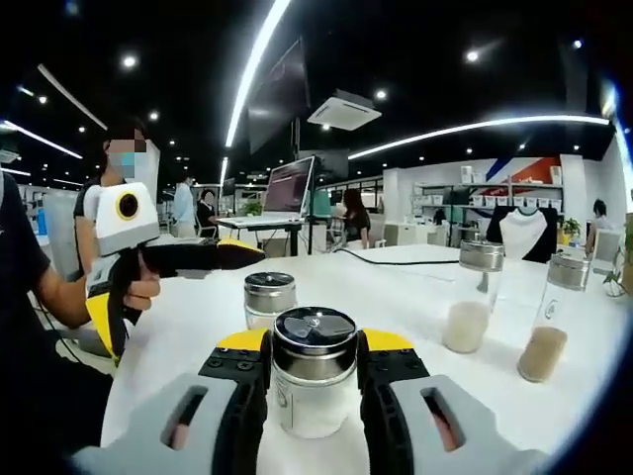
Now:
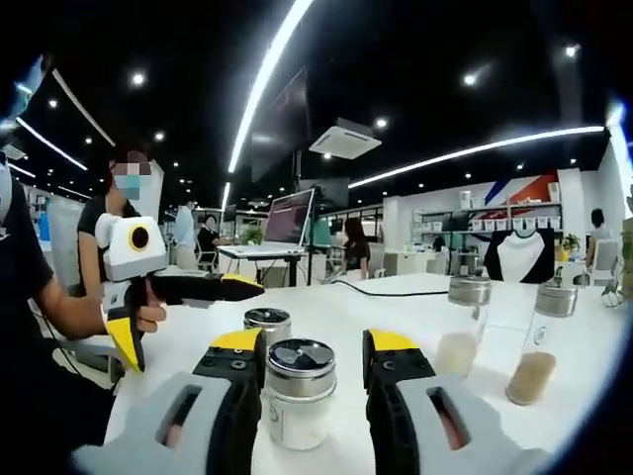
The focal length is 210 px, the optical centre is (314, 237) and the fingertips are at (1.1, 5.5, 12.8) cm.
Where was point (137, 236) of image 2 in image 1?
[126, 203]
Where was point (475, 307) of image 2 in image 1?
[483, 279]
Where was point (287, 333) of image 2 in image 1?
[292, 299]
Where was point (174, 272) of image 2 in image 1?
[167, 241]
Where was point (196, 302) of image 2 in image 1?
[191, 272]
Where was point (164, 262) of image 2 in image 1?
[156, 231]
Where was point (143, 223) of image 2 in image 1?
[132, 189]
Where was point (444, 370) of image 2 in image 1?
[454, 342]
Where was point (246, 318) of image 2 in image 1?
[247, 283]
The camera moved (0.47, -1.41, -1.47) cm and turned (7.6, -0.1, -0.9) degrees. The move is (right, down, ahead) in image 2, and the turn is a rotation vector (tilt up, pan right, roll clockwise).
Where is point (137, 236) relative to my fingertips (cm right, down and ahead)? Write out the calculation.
Same point in image 1: (126, 203)
Lens distortion: too large to triangulate
Depth ≈ 16.3 cm
Right of the camera ≈ -18.6 cm
Down from the camera ≈ -0.1 cm
Offset = (right, down, depth) − fingertips = (-18.6, -0.1, 16.3) − (1.1, 5.5, 12.8) = (-19.7, -5.6, 3.5) cm
If I closed now, would that point be between the fingertips? no
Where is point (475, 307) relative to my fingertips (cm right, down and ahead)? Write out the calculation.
Same point in image 1: (483, 279)
Lens distortion: too large to triangulate
Depth ≈ 15.7 cm
Right of the camera ≈ 16.5 cm
Down from the camera ≈ 7.2 cm
Offset = (right, down, depth) − fingertips = (16.5, 7.2, 15.7) − (1.1, 5.5, 12.8) = (15.4, 1.7, 2.9) cm
If I closed now, would that point be between the fingertips? no
